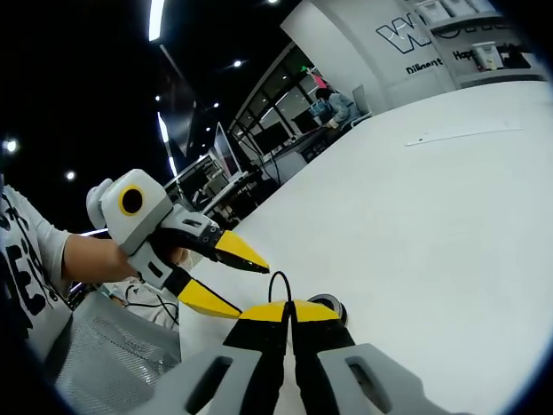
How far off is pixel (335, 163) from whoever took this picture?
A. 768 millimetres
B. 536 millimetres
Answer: B
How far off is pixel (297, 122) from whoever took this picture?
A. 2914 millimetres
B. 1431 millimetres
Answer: A
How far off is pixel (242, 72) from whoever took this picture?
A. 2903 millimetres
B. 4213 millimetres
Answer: A
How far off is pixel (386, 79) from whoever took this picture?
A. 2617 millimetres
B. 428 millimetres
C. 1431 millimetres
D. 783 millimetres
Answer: C
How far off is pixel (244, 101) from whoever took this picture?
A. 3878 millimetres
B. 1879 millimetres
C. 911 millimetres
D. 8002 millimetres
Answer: A
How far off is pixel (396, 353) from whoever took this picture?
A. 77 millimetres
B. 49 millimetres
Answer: A
